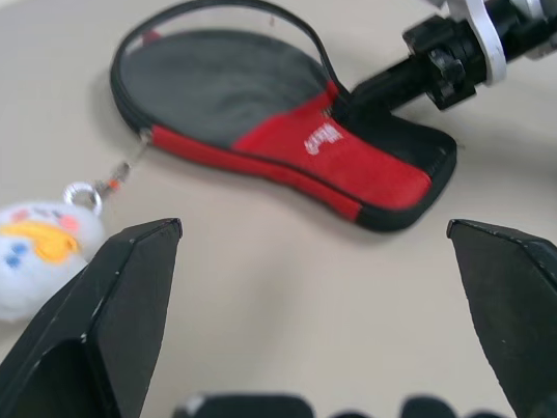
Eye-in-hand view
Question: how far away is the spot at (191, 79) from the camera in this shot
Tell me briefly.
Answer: From the viewpoint of this photo, the spot at (191, 79) is 32.3 cm away.

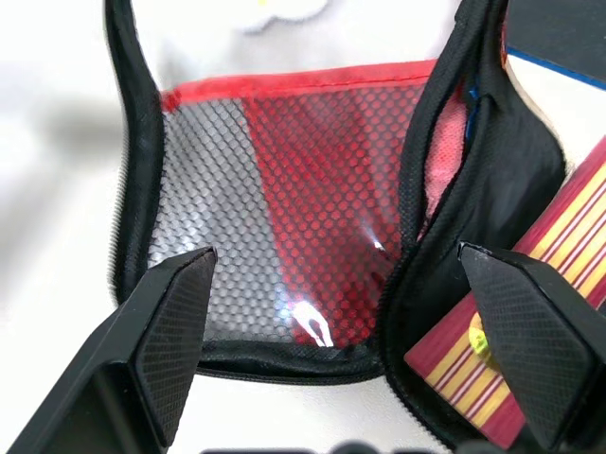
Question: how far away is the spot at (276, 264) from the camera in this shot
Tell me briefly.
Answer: From the viewpoint of this photo, the spot at (276, 264) is 16.0 cm away.

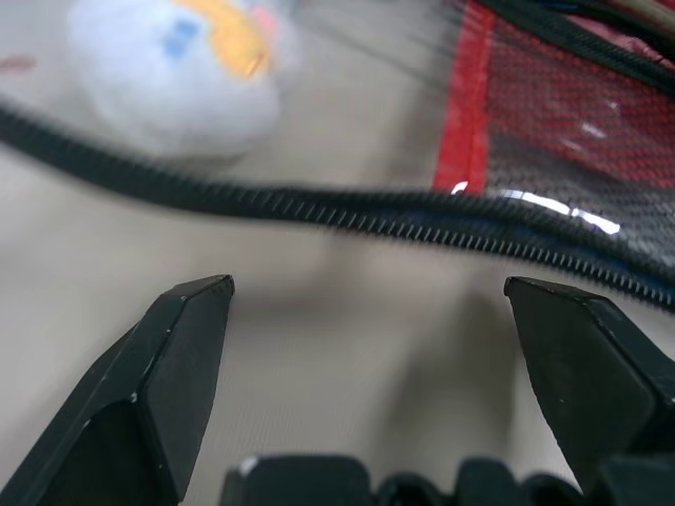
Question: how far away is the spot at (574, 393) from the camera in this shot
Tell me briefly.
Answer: From the viewpoint of this photo, the spot at (574, 393) is 7.4 cm away.

